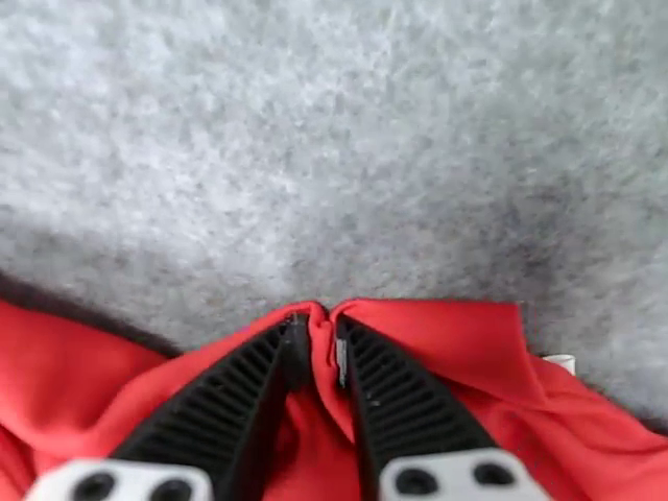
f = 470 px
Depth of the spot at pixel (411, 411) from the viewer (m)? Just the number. 0.090
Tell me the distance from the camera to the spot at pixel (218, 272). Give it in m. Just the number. 0.114
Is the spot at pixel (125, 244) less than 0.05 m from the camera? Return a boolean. False
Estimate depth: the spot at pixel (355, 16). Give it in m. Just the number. 0.090
